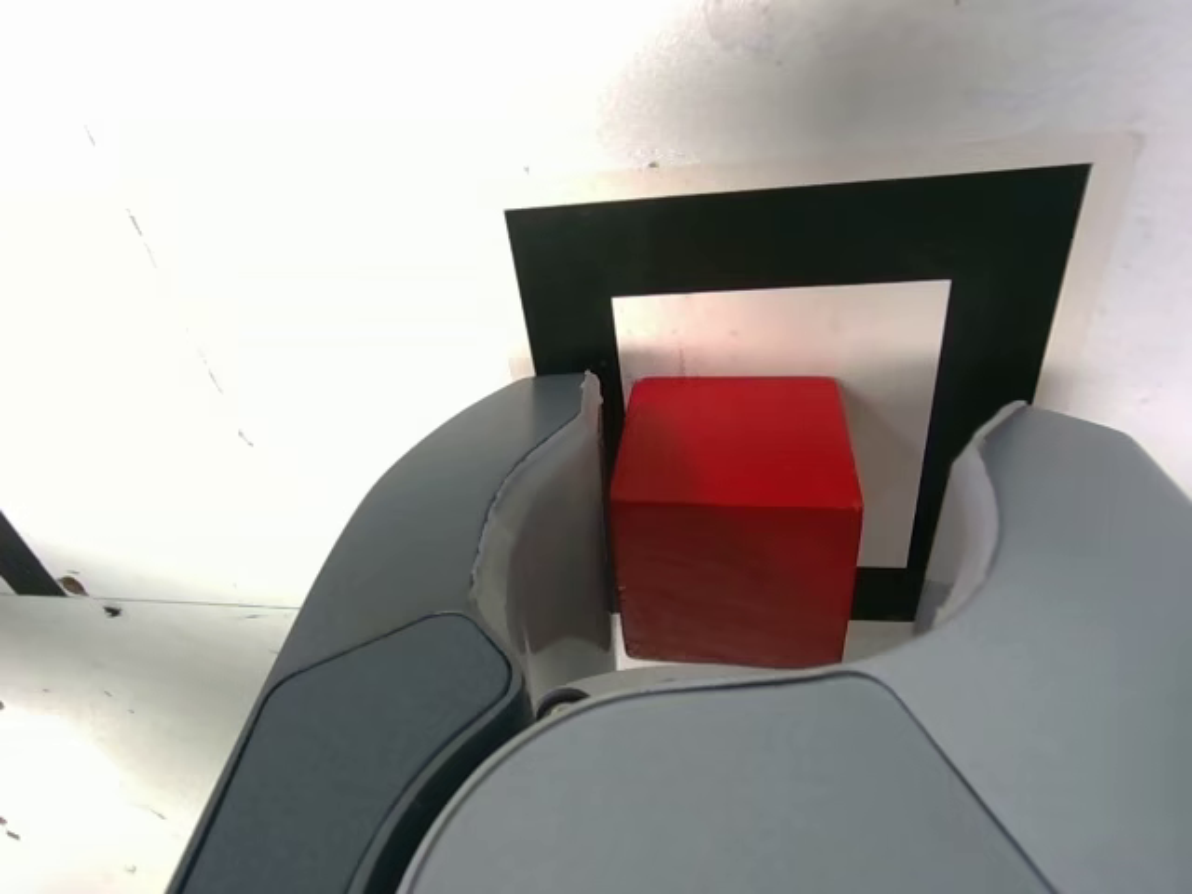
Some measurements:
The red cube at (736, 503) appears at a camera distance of 11.3 centimetres.
